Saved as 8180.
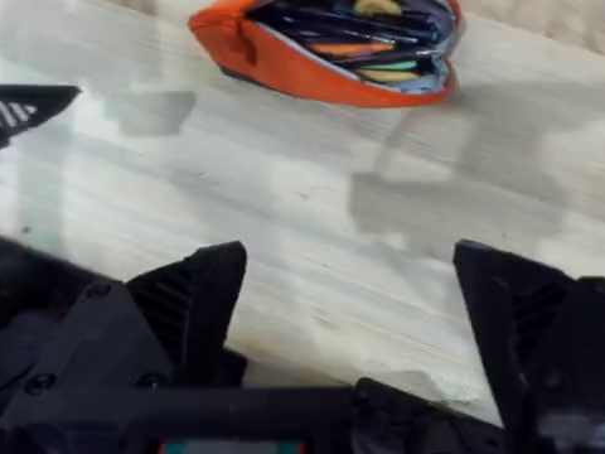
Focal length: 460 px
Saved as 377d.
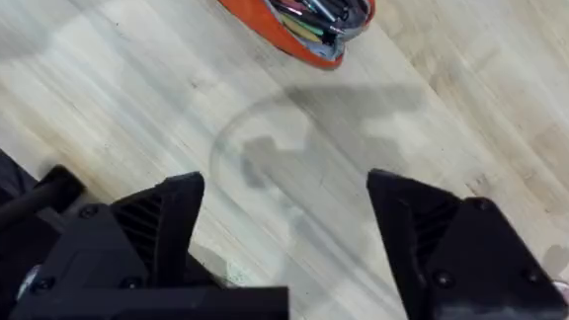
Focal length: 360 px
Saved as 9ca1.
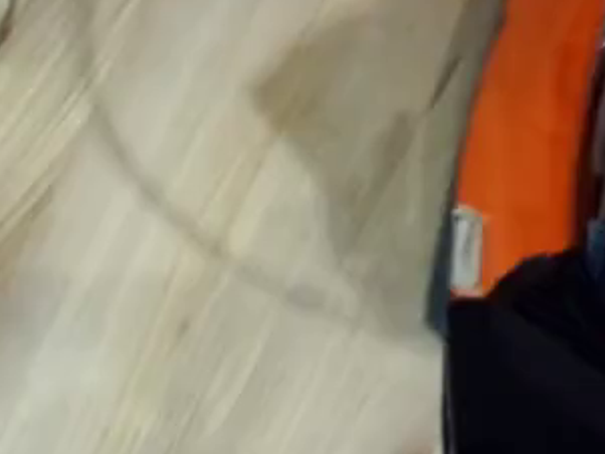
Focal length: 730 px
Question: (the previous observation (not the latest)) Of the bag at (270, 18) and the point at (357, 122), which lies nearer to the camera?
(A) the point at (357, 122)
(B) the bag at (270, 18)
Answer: B

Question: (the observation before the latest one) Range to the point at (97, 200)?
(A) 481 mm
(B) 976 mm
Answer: A

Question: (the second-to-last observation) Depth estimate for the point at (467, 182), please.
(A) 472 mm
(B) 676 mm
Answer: A

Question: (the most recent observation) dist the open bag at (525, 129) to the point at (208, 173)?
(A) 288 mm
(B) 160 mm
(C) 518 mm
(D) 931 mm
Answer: B

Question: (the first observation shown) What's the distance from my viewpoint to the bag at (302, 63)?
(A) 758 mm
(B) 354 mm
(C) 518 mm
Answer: B

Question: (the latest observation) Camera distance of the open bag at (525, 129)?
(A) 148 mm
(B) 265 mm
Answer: B

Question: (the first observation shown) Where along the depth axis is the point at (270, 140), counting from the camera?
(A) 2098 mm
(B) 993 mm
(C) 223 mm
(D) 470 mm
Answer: D

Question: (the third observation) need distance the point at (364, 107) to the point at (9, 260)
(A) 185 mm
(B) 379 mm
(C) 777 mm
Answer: A

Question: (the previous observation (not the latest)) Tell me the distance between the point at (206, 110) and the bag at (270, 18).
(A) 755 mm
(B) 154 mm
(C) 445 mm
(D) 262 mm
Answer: B

